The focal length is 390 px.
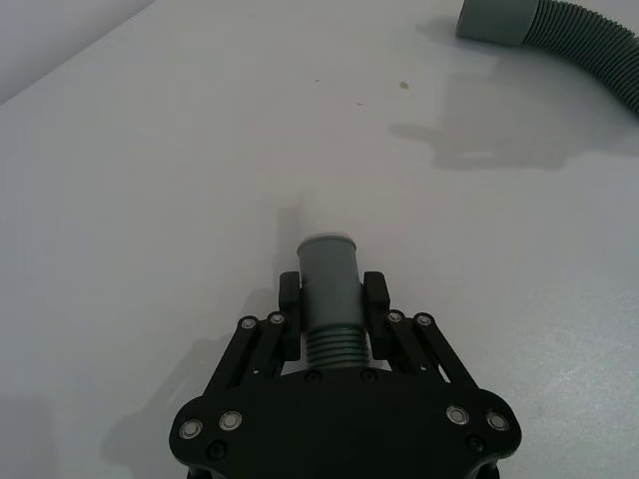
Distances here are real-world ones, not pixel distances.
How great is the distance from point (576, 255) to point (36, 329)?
254 millimetres

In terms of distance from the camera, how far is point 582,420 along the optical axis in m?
0.15

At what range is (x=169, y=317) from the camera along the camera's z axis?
7.02 inches

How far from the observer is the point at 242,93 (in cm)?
23.8

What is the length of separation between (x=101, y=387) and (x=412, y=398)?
0.448 ft

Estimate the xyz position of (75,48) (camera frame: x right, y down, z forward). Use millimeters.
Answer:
(-169, -134, 270)

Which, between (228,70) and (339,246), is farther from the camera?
(228,70)

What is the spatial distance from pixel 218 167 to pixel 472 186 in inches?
5.34

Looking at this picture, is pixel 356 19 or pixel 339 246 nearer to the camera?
pixel 339 246

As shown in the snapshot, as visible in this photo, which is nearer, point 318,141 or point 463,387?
point 463,387

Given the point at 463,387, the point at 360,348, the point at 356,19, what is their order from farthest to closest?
1. the point at 356,19
2. the point at 360,348
3. the point at 463,387

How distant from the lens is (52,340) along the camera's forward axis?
0.575 feet

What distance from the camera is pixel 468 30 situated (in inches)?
9.51

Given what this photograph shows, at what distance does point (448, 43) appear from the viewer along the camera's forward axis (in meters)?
0.25

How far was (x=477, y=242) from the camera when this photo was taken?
0.19 metres

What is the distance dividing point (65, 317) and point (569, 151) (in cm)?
26.8

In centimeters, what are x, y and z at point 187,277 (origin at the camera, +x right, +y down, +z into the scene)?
(-6.2, 1.8, 18.7)

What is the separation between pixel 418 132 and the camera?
21.9cm

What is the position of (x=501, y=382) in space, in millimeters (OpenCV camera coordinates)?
(76, 58, 161)

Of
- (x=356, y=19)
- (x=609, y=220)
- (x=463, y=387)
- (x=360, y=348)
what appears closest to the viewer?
(x=463, y=387)

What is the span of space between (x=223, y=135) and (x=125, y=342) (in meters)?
0.12

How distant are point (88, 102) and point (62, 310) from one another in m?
0.13

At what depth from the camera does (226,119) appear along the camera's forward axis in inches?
9.02
